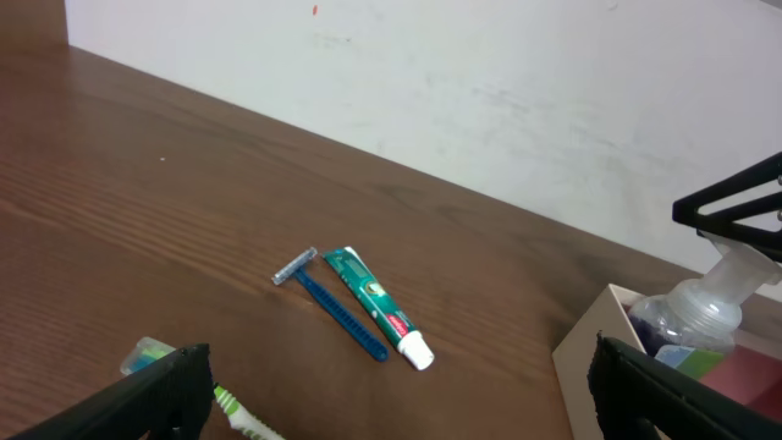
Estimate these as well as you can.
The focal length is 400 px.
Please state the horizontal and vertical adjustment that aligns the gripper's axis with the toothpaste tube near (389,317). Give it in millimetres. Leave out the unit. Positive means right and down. -4, 137
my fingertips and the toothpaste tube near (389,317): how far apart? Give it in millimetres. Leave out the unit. 228
